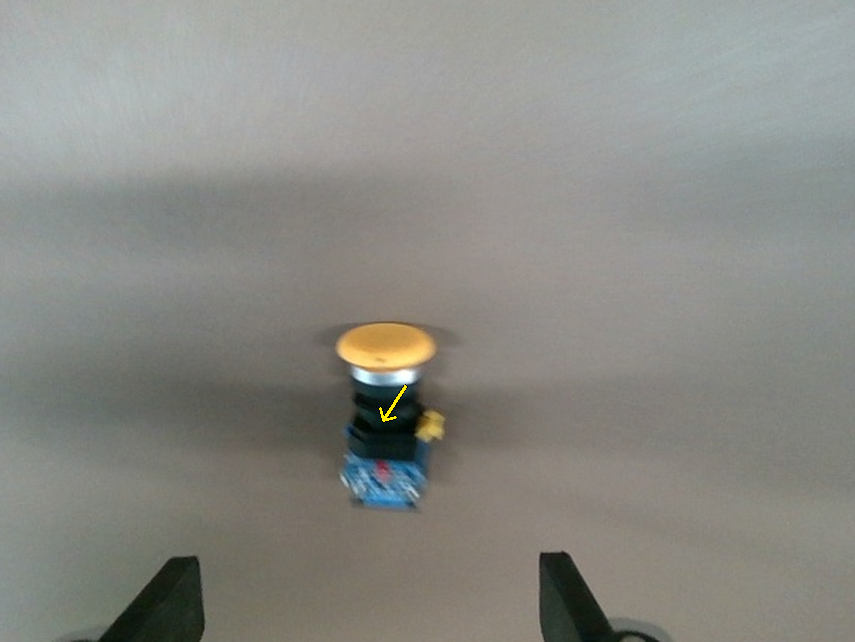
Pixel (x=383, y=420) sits 9.5 cm from the gripper's fingertips.
